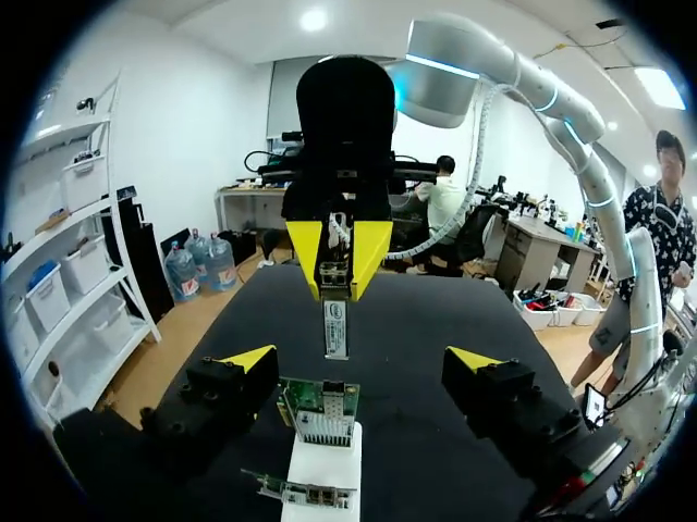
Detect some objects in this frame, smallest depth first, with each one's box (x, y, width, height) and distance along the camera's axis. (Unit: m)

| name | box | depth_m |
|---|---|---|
| green circuit board | [279, 377, 80, 40] | 0.153 |
| white storage bin | [513, 290, 40, 41] | 1.398 |
| grey desk | [496, 217, 103, 74] | 1.462 |
| black office chair | [426, 204, 76, 73] | 1.741 |
| grey desk | [216, 187, 69, 45] | 2.761 |

